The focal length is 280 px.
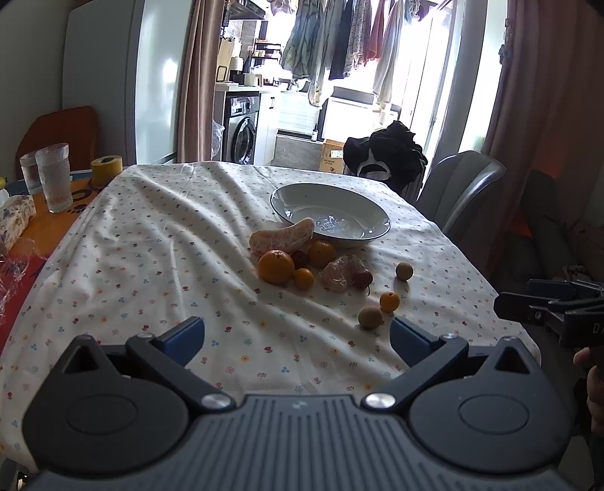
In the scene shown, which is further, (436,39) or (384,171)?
(436,39)

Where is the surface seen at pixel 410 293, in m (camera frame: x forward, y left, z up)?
(0.361, -0.155, -0.057)

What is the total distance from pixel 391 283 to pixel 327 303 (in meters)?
0.111

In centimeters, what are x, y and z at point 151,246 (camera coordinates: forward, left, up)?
(35.7, 20.6, 0.8)

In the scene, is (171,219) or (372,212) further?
(372,212)

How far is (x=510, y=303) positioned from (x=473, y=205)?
898 mm

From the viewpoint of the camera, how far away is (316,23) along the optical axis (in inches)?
66.48

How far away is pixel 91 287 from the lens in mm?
272

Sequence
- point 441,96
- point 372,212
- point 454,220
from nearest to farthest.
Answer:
point 372,212, point 454,220, point 441,96

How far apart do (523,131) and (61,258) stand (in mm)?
1609

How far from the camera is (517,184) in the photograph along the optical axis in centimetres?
106.4

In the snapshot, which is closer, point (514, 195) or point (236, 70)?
point (514, 195)

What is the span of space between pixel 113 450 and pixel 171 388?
2.8 centimetres

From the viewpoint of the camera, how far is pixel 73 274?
26.4 centimetres

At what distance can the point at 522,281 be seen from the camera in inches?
41.28

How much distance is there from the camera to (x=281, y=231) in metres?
0.380

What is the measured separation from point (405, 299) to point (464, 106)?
1.330 metres

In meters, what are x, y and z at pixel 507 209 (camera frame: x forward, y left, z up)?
(1.134, -1.082, 0.222)

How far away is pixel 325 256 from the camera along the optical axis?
0.367 m

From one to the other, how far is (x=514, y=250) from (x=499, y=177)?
58.7cm

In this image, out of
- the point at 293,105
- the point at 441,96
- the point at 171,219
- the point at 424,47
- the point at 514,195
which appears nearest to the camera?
the point at 171,219

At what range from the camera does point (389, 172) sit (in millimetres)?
1344

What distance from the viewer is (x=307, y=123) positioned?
2819mm
